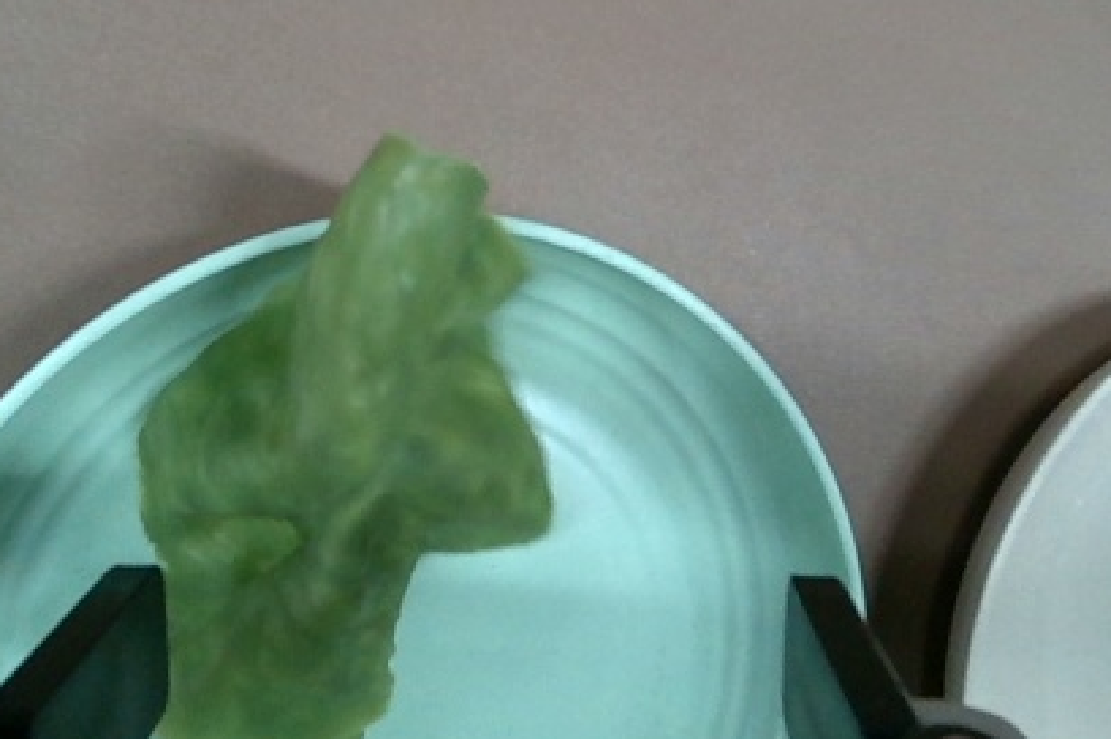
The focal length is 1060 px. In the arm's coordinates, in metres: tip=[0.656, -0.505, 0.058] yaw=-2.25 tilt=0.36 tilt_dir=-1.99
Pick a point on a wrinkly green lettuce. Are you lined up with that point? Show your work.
Wrinkly green lettuce: pixel (332, 501)
Spot straight below the gripper: (438, 576)
Error right in the image: about -0.020 m
Error up in the image: about 0.018 m
Image right, in the arm's axes = (cos(yaw), sin(yaw)) = (cos(-2.25), sin(-2.25)) = (-0.628, -0.778)
Image up, in the arm's axes = (-sin(yaw), cos(yaw)) = (0.778, -0.628)
Move = error right * image right + error up * image up = -0.020 * (-0.628, -0.778) + 0.018 * (0.778, -0.628) = (0.027, 0.004) m
Target = tip + move = (0.656, -0.505) + (0.027, 0.004) = (0.683, -0.501) m
Length of the move = sqrt(0.027^2 + 0.004^2) = 0.027 m
Lined up (within 0.02 m)? 0.027 >= 0.02, so no
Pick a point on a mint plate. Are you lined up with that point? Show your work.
Mint plate: pixel (672, 647)
Spot straight below the gripper: (438, 576)
Error right in the image: about 0.060 m
Error up in the image: about -0.033 m
Image right, in the arm's axes = (cos(yaw), sin(yaw)) = (cos(-2.25), sin(-2.25)) = (-0.628, -0.778)
Image up, in the arm's axes = (-sin(yaw), cos(yaw)) = (0.778, -0.628)
Move = error right * image right + error up * image up = 0.060 * (-0.628, -0.778) + (-0.033) * (0.778, -0.628) = (-0.063, -0.026) m
Target = tip + move = (0.656, -0.505) + (-0.063, -0.026) = (0.593, -0.531) m
Length of the move = sqrt((-0.063)^2 + (-0.026)^2) = 0.068 m
Lined up (within 0.02 m)? 0.068 >= 0.02, so no
